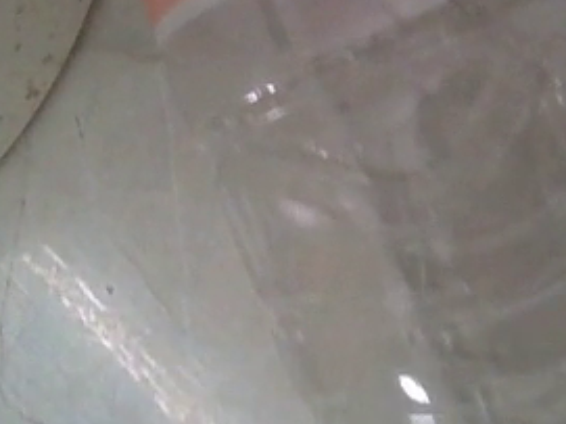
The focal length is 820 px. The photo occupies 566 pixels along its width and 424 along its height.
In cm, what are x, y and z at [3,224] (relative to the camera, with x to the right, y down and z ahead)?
(-5.8, 0.2, 18.2)

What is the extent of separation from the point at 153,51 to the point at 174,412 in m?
0.074

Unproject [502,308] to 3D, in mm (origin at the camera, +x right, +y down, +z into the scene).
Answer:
(40, 18, 147)

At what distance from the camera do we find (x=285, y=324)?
0.539 ft

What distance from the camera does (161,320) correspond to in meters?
0.173

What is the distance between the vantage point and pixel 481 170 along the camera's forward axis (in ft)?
0.453

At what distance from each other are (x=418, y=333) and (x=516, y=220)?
1.10 inches

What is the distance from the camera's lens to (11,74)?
158 mm

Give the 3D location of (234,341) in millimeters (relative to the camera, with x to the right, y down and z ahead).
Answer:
(-9, 26, 169)

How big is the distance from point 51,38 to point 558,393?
0.117 metres

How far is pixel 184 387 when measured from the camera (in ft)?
0.570

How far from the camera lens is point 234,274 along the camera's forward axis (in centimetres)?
16.7

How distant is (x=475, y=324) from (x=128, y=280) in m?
0.072

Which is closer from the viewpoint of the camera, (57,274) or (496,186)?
(496,186)

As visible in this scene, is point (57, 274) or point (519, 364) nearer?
point (519, 364)

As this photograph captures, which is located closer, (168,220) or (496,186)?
(496,186)

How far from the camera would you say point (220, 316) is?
16.9 cm

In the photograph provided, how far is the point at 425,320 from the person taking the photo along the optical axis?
0.150m

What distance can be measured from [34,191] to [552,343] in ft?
0.358

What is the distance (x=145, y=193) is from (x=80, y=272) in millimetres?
23

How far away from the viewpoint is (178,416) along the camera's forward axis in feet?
0.574
